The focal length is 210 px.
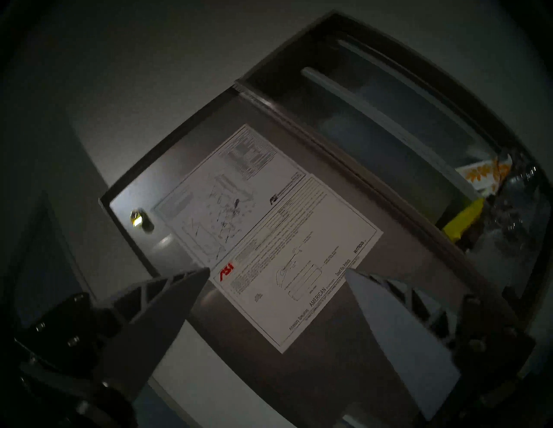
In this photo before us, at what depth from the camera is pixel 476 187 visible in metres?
0.307

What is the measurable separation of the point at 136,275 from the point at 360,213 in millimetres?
682

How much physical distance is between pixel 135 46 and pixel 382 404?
0.876 meters

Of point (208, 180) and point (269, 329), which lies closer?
point (269, 329)

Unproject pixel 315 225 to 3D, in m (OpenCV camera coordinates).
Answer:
(0.055, 0.014, 0.286)

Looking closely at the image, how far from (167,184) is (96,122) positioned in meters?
0.286

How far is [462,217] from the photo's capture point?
29.2 cm

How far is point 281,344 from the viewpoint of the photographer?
244 millimetres

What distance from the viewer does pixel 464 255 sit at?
10.15 inches

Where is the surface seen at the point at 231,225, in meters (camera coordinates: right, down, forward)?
(-0.061, 0.015, 0.286)

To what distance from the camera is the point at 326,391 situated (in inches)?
8.93

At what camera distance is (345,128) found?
0.420 meters

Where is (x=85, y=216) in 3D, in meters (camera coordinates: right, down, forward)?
(-0.713, 0.007, 0.682)

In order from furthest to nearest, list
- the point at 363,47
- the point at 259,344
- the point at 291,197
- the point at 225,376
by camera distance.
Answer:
the point at 225,376
the point at 363,47
the point at 291,197
the point at 259,344

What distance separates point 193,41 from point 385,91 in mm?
448

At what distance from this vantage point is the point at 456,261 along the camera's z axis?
0.841 feet

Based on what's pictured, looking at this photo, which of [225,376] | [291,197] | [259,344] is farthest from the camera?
[225,376]

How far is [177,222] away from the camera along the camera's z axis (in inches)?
11.32

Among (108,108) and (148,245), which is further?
(108,108)

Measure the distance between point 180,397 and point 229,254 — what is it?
0.602 m

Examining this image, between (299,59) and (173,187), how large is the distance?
0.342m

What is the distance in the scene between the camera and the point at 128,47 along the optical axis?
1.445 feet

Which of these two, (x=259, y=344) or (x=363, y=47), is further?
(x=363, y=47)
